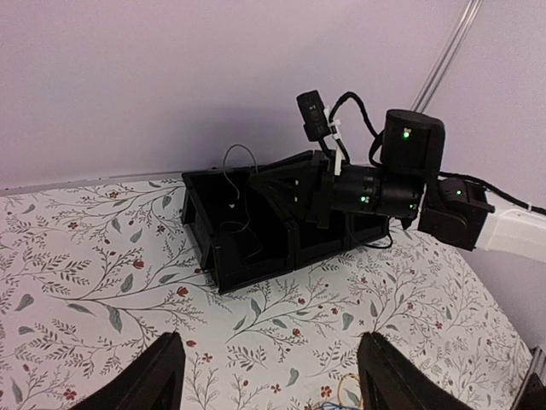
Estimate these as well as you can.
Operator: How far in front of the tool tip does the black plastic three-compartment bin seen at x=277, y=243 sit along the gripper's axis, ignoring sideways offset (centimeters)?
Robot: Along the tool axis, the black plastic three-compartment bin seen at x=277, y=243 sits beyond the tool tip by 29.7 centimeters.
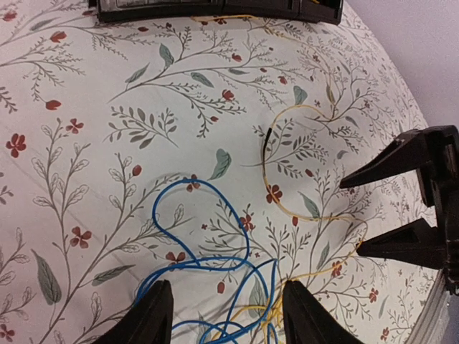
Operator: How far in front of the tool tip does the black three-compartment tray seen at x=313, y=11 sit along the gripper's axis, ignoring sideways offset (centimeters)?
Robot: Along the tool axis, the black three-compartment tray seen at x=313, y=11 sits beyond the tool tip by 28.6 centimeters.
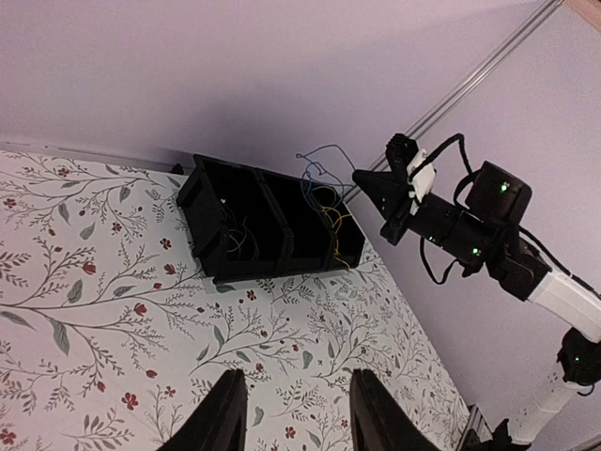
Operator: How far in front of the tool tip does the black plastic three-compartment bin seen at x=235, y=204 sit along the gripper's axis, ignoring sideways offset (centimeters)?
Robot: Along the tool axis, the black plastic three-compartment bin seen at x=235, y=204 sits beyond the tool tip by 40.6 centimeters.
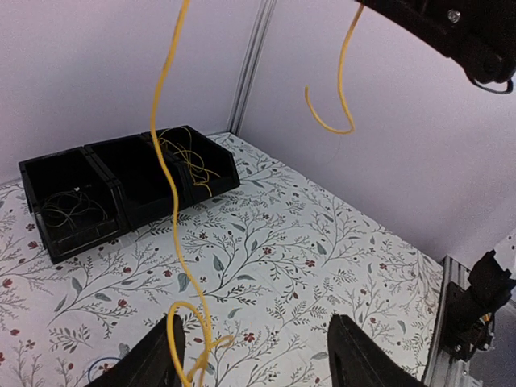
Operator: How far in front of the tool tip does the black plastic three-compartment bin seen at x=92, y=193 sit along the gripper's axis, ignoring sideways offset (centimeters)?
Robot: Along the tool axis, the black plastic three-compartment bin seen at x=92, y=193 sits beyond the tool tip by 31.7 centimeters.
